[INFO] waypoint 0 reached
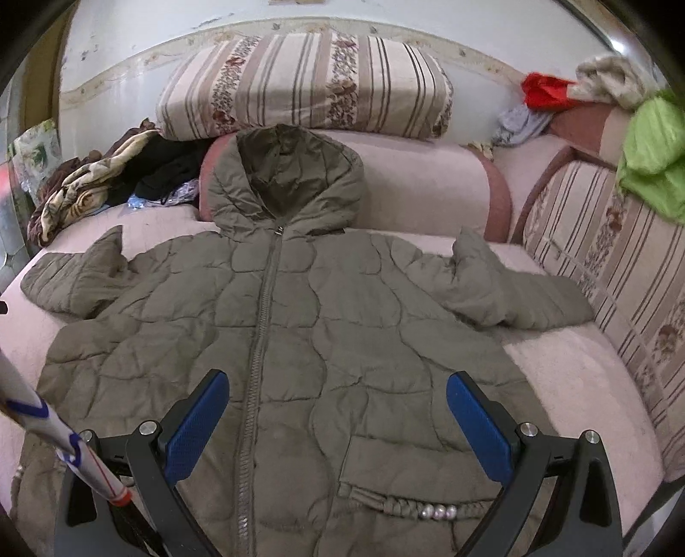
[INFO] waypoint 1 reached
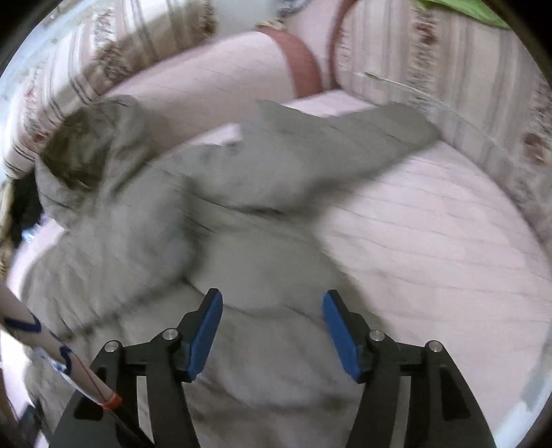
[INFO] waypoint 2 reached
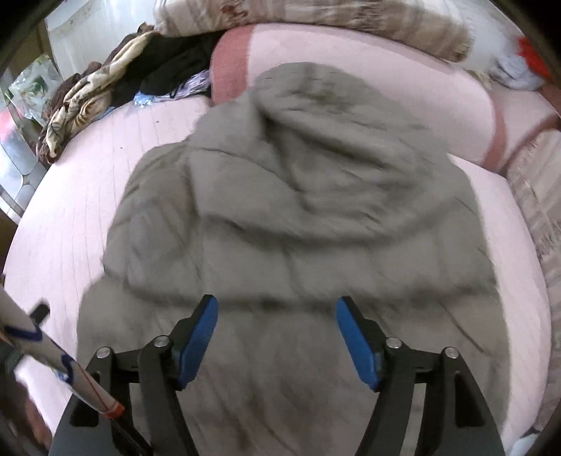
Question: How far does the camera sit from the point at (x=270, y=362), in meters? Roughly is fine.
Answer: 0.15 m

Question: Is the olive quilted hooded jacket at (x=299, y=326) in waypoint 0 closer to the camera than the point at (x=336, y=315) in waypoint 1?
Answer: No

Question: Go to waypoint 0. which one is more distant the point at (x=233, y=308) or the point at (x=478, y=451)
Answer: The point at (x=233, y=308)

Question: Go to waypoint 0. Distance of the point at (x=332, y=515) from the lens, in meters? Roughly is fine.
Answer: 0.12 m

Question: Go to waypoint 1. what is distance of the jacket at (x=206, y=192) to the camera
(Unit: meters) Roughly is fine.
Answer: 0.21 m

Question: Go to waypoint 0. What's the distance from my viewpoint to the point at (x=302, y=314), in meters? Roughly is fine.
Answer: 0.28 m

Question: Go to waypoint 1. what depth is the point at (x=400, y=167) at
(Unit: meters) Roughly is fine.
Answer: 0.23 m

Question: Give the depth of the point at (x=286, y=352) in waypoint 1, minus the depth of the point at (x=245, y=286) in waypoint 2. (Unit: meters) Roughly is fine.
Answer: -0.06 m

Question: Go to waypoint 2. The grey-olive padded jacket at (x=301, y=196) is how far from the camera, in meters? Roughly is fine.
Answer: 0.15 m

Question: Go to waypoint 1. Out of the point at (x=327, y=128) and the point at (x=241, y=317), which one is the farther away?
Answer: The point at (x=327, y=128)

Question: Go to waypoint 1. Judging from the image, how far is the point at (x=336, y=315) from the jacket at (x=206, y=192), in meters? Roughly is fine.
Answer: 0.17 m

